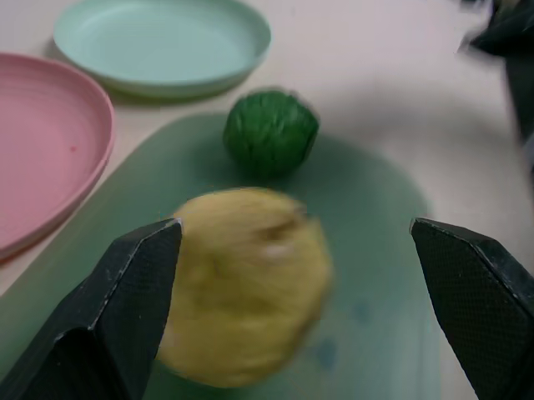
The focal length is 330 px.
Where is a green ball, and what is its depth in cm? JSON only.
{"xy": [271, 129], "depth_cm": 19.0}
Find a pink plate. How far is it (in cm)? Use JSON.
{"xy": [56, 112], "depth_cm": 24.7}
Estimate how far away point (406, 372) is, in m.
0.158
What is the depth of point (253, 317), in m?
0.106
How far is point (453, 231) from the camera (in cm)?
8.3
